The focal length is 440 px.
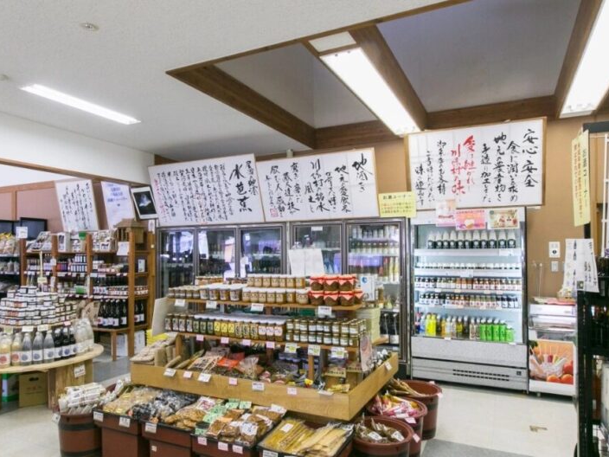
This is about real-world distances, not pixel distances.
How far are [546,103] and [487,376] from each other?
3.37 meters

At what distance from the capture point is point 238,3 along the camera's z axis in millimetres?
2767

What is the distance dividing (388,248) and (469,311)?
4.27 ft

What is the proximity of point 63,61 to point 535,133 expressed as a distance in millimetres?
4647

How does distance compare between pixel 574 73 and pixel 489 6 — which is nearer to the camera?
pixel 574 73

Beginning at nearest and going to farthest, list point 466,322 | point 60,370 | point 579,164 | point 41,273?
point 579,164 → point 60,370 → point 466,322 → point 41,273

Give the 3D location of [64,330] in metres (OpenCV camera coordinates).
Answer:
(-2.58, 1.09, 4.72)

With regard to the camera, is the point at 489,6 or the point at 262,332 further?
the point at 489,6

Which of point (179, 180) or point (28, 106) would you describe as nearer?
point (28, 106)

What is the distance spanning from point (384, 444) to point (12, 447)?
3154mm

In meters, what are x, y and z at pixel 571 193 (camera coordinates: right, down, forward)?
(3.20, -0.42, 5.34)

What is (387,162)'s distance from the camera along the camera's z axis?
21.1 feet

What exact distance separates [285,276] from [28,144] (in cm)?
357

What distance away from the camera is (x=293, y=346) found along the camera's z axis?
141 inches

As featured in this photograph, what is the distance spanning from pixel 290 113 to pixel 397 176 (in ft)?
5.78

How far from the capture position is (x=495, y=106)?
225 inches

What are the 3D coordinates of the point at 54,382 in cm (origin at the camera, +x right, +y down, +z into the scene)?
(-264, 162, 463)

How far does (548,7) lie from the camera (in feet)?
16.7

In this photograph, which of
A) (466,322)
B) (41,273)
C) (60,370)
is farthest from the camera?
(41,273)

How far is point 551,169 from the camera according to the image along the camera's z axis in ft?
18.0

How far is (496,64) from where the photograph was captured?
5564 mm

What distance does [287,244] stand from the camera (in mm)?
6291

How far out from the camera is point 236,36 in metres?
3.22
